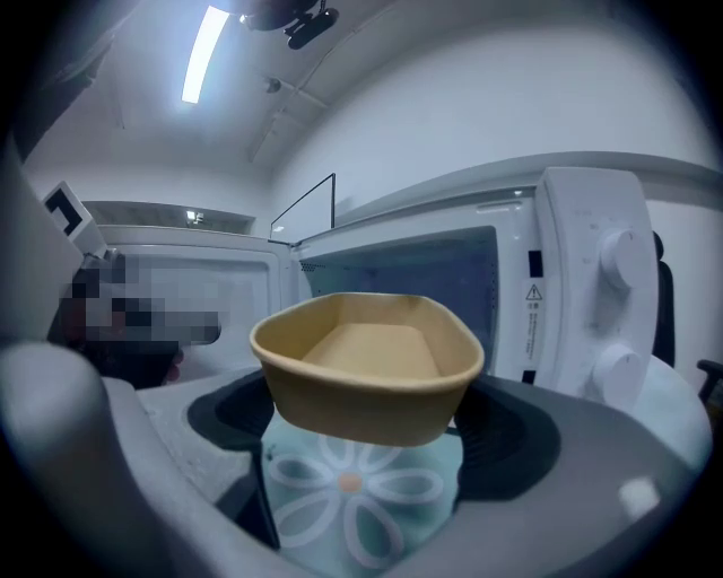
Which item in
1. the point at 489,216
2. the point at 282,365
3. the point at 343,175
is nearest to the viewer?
the point at 282,365

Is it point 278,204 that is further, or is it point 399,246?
point 278,204

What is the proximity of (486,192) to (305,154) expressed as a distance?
232.4 centimetres

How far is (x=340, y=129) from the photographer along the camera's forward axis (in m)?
1.282

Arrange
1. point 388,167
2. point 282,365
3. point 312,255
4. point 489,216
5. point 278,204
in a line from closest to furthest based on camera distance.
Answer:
point 282,365 < point 489,216 < point 312,255 < point 388,167 < point 278,204

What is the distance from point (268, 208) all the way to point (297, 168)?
1.026m

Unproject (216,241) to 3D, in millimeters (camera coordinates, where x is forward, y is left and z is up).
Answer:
(187, 201, 63)

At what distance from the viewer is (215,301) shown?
7.81 inches

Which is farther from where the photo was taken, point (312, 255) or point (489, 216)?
point (312, 255)

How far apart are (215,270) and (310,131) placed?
2474 millimetres

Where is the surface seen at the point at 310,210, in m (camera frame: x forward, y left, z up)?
(1.249, 0.413, 0.605)

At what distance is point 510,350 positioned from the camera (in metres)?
0.125

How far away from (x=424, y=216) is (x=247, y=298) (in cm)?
26.7

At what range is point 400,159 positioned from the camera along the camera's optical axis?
2.965 feet

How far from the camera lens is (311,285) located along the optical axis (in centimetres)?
31.2

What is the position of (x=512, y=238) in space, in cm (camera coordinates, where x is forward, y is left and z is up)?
(11.9, -13.2, 4.3)

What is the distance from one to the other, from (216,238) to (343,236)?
0.591 feet

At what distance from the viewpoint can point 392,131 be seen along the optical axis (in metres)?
0.926

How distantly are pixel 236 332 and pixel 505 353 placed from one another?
34.2cm

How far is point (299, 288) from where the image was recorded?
0.292 meters

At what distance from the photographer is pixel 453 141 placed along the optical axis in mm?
680

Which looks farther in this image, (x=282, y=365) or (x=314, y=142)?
(x=314, y=142)

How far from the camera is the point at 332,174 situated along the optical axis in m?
1.065
